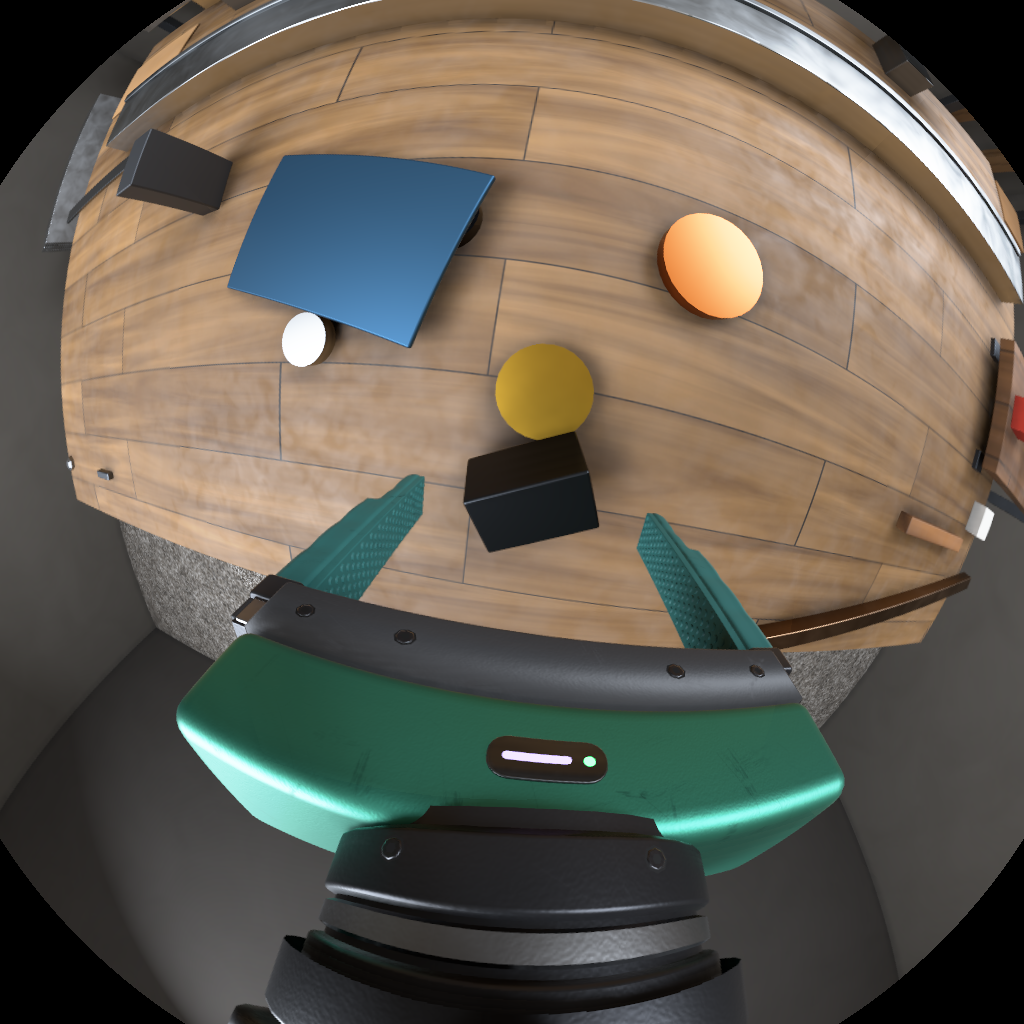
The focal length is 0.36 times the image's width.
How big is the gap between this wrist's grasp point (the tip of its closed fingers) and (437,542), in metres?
0.130

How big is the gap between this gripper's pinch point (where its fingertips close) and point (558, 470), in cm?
3.2

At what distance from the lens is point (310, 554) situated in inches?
4.30

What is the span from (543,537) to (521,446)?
0.065 meters

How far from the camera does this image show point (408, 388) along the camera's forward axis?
0.856 feet

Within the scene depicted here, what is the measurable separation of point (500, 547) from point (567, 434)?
91 millimetres

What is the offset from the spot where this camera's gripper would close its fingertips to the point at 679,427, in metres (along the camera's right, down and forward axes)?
(0.116, -0.066, 0.049)

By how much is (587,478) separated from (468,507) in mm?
75

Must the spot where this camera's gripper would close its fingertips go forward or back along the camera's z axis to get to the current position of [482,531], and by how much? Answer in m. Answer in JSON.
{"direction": "forward", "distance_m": 0.033}

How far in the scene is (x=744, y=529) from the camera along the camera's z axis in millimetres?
285

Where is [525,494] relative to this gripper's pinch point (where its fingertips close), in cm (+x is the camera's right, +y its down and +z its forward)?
(-0.5, -1.1, 1.3)

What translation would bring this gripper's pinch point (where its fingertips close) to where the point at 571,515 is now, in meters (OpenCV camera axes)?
(0.026, 0.002, 0.026)

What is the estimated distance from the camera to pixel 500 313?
23.6cm

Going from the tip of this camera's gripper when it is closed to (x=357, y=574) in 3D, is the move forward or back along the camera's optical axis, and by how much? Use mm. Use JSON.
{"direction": "back", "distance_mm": 82}

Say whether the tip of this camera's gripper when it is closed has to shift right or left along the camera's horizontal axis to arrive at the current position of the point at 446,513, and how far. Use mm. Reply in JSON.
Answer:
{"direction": "left", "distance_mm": 67}

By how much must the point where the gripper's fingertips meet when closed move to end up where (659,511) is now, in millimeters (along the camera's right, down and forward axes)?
(109, -1, 77)

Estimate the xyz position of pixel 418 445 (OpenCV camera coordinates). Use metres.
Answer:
(-0.073, -0.052, 0.278)

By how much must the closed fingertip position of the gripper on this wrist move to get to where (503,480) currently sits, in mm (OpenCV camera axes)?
(-18, -20, 21)

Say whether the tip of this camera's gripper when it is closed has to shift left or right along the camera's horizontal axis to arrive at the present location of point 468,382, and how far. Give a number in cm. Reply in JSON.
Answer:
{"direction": "left", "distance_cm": 4.5}

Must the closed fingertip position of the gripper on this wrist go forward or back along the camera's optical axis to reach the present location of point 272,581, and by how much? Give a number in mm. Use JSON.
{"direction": "back", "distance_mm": 118}
